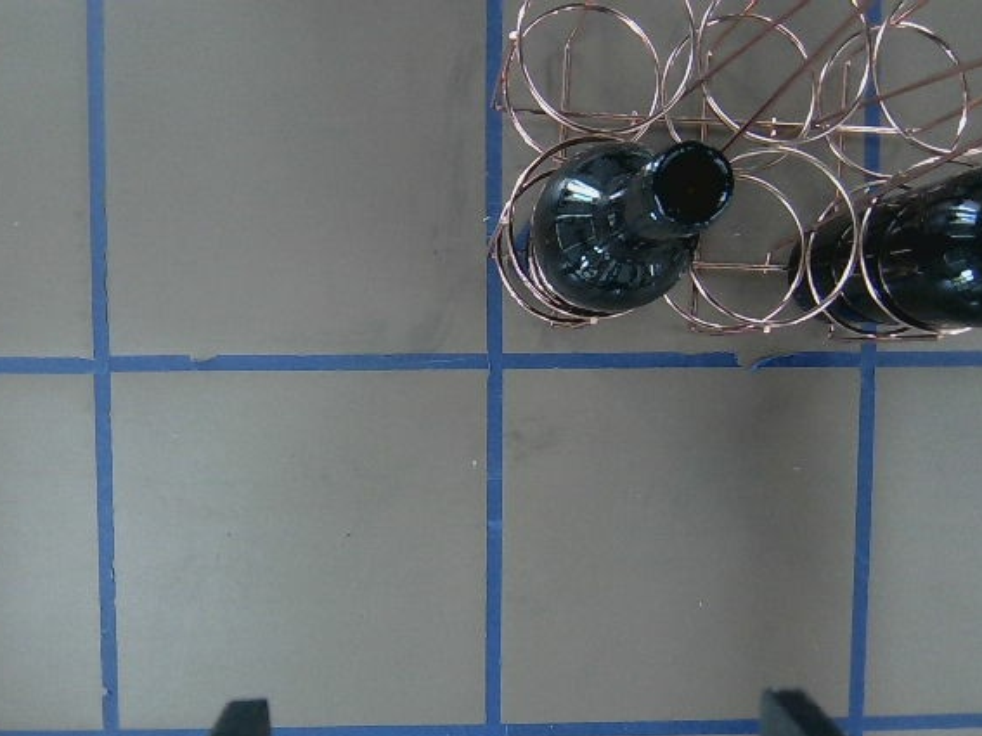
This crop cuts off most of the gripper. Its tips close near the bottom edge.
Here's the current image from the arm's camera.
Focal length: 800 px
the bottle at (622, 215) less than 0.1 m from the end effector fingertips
no
